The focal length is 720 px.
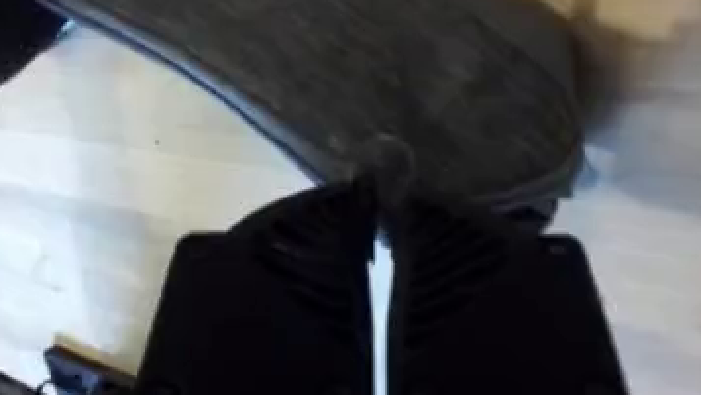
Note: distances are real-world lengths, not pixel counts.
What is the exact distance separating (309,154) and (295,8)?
61 mm

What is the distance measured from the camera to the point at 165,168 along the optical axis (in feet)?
1.451

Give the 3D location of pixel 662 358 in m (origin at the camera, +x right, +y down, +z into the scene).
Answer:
(0.127, 0.065, 0.293)

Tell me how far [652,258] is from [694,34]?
8.9 centimetres

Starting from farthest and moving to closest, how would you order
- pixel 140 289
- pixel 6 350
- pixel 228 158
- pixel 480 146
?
pixel 6 350, pixel 140 289, pixel 228 158, pixel 480 146

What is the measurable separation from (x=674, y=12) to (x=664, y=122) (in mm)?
40

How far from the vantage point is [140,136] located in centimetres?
44.4

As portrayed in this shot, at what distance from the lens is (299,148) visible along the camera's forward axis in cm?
22.0

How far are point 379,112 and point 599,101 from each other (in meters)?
0.093

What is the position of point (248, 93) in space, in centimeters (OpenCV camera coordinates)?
(-3.2, -3.3, 22.5)

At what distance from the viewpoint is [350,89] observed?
229 mm

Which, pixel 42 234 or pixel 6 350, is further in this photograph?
pixel 6 350

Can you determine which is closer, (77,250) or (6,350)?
(77,250)

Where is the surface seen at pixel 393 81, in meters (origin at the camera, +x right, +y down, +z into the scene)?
(0.014, -0.038, 0.231)

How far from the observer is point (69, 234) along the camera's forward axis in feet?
1.789

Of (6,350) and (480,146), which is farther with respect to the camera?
(6,350)

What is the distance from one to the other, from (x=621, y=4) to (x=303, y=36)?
0.112 metres

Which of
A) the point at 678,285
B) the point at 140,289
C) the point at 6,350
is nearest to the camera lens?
the point at 678,285

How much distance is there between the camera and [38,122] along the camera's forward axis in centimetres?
50.8

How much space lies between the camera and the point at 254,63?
230 mm

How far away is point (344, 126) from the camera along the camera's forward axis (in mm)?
222

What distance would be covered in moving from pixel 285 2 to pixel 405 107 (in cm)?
6.1

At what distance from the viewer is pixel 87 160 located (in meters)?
0.490
